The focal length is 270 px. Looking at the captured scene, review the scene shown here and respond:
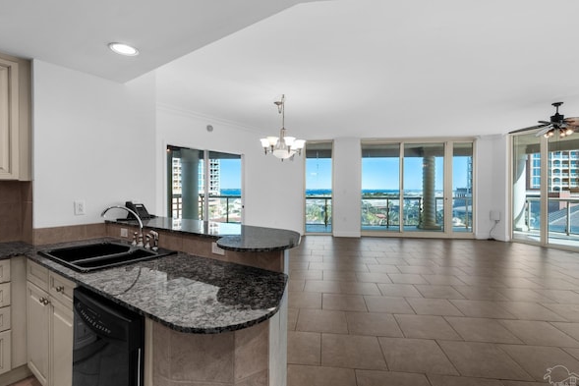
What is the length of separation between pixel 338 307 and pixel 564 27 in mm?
3189

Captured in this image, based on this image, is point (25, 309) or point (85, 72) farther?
point (85, 72)

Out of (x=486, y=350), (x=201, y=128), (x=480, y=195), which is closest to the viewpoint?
(x=486, y=350)

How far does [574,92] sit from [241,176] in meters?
5.51

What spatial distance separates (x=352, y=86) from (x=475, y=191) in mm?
5316

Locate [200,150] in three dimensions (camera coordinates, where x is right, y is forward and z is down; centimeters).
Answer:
(-165, 507, -78)

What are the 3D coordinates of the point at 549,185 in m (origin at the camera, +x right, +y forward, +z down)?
(5.55, 5.77, -0.17)

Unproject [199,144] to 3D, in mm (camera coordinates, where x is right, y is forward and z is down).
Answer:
(-1628, 4929, -868)

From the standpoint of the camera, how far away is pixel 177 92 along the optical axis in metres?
3.81

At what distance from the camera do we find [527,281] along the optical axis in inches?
145

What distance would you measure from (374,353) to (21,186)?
3144 millimetres

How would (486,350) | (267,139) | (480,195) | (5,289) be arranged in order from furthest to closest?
(480,195)
(267,139)
(486,350)
(5,289)

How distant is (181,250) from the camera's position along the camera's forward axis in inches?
72.8

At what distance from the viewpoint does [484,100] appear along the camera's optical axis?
4.09m

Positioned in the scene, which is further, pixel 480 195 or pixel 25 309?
pixel 480 195

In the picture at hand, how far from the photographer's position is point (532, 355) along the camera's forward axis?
6.88ft

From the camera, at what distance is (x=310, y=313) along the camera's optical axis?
276cm

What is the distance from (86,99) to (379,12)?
2.49 metres

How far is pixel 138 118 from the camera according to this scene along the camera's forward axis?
269 cm

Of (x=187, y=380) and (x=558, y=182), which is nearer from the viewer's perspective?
(x=187, y=380)

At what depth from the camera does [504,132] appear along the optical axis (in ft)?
20.4

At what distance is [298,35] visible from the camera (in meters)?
2.35

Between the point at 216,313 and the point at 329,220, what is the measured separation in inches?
264
